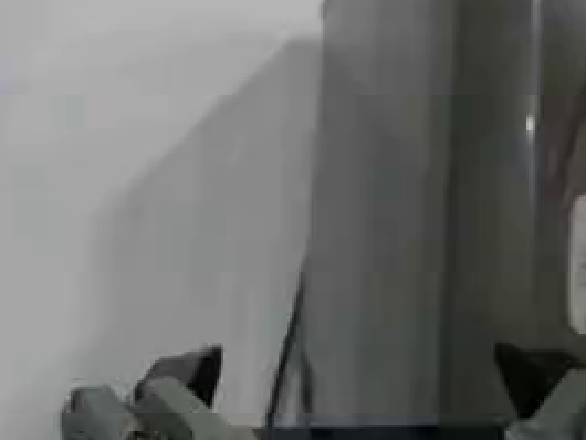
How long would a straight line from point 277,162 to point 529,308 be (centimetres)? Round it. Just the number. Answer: 90
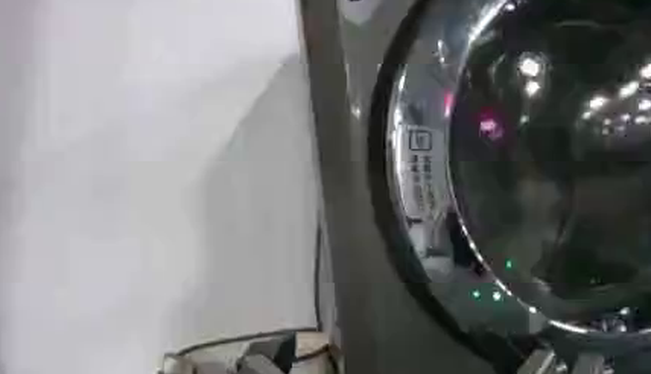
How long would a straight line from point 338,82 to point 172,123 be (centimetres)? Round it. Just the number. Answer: 97
